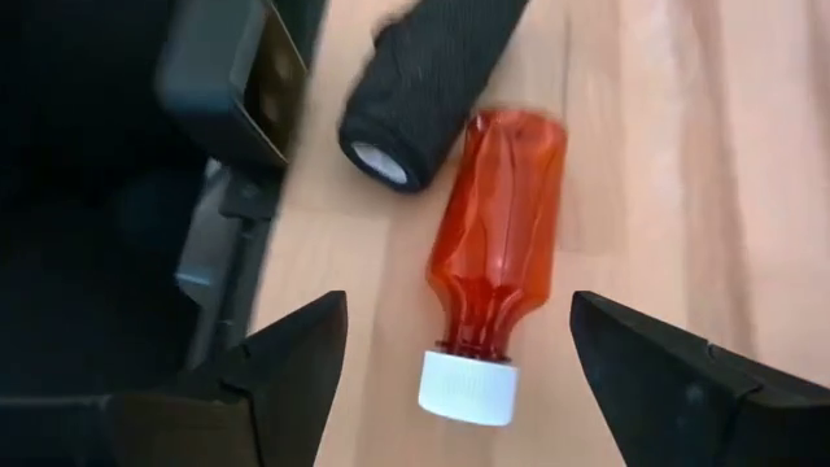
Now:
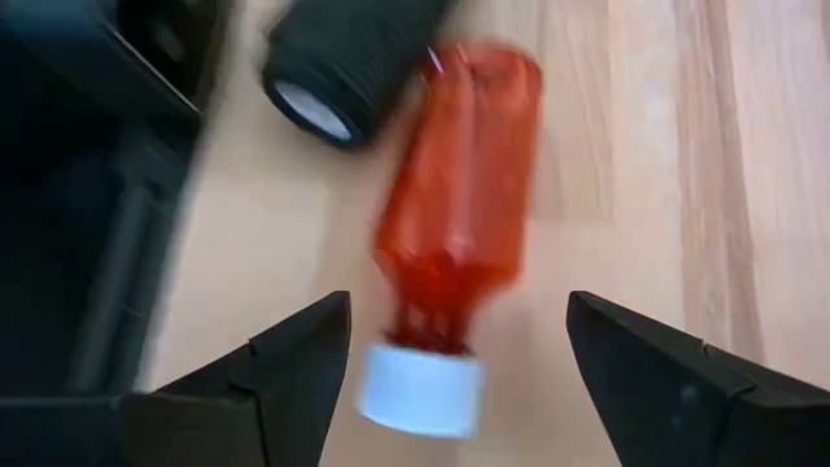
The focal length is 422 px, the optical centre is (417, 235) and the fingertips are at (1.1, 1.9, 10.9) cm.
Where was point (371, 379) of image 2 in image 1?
[428, 378]
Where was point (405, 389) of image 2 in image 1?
[454, 386]
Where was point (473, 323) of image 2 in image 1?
[508, 335]
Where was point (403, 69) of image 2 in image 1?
[454, 129]
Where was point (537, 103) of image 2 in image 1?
[562, 155]
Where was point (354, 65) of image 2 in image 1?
[413, 125]
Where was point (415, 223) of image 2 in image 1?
[460, 252]
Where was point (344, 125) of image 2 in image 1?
[404, 173]
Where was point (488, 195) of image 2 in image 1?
[520, 231]
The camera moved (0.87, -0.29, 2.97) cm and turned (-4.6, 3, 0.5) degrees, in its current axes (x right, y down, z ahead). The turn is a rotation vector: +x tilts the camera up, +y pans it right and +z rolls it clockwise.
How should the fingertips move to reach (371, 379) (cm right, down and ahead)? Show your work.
Match in image 1: (428, 378)
Lens distortion: small
Without the rotation = (428, 378) rotated by (4.6, -3, -0.5) degrees = (407, 341)
Disparity in y = 341 - 379 = -38 px
Pixels from centre = 341 - 235 = 106 px
Depth = (focal length · move down - pixels from centre · move ahead) / disparity = (422 · (-0.29) - 106 · 2.97) / (-38) = (-122.38 - 314.82) / (-38) = -437.2 / (-38) = 11.5 cm
Right of the camera = (x - centre x) · depth / focal length = (371 - 417) · 11.5 / 422 = -1.3 cm
Down from the camera = (y - centre y) · depth / focal length = (379 - 235) · 11.5 / 422 = 3.9 cm
From the fingertips = (right, down, depth) - fingertips = (-1.3, 3.9, 11.5) - (1.1, 1.9, 10.9) = (-2.4, 2.0, 0.6) cm
Between the fingers? no
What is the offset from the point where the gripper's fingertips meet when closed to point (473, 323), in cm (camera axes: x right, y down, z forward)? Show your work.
Match in image 1: (508, 335)
Lens distortion: small
Without the rotation = (508, 335) rotated by (4.6, -3, -0.5) degrees = (485, 298)
Disparity in y = 298 - 323 = -25 px
Pixels from centre = 298 - 235 = 63 px
Depth = (focal length · move down - pixels from centre · move ahead) / disparity = (422 · (-0.29) - 63 · 2.97) / (-25) = (-122.38 - 187.11) / (-25) = -309.49 / (-25) = 12.4 cm
Right of the camera = (x - centre x) · depth / focal length = (473 - 417) · 12.4 / 422 = 1.6 cm
Down from the camera = (y - centre y) · depth / focal length = (323 - 235) · 12.4 / 422 = 2.6 cm
From the fingertips = (right, down, depth) - fingertips = (1.6, 2.6, 12.4) - (1.1, 1.9, 10.9) = (0.5, 0.7, 1.5) cm
Between the fingers? maybe
